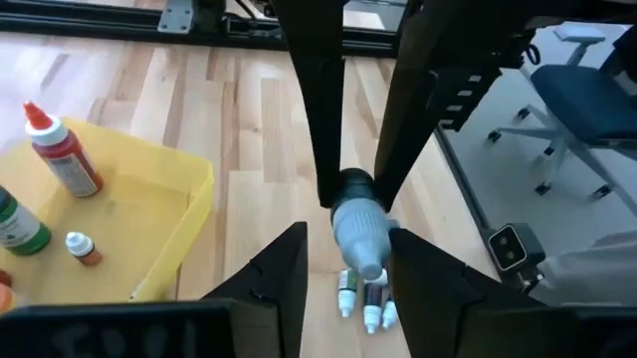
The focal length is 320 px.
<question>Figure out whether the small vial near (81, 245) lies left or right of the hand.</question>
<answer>left</answer>
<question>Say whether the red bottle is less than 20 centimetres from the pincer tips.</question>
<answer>no</answer>
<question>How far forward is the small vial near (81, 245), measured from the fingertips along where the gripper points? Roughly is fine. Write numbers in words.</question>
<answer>sixteen centimetres</answer>
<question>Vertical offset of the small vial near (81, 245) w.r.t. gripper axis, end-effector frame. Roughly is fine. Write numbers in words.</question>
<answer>ten centimetres down</answer>
